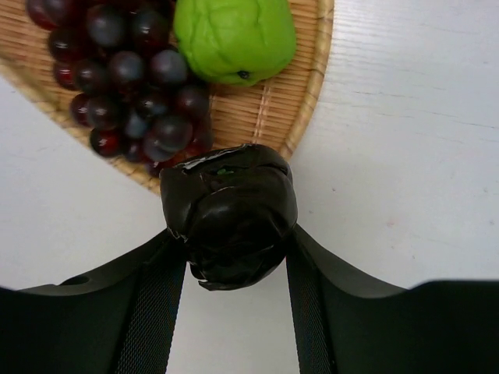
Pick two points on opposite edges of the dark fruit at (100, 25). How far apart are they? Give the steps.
Actual size ≈ 1.9 cm
Edge pixels: (86, 25), (125, 25)
Size in pixels = 125 - 86 = 39 px
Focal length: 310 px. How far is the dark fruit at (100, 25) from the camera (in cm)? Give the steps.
Depth = focal length * actual size / size in pixels = 310 * 1.9 / 39 = 15.1 cm
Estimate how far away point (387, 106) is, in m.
0.21
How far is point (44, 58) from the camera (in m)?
0.19
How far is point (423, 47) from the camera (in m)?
0.20
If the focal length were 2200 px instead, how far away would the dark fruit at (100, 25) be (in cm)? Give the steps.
Depth = focal length * actual size / size in pixels = 2200 * 1.9 / 39 = 107.2 cm
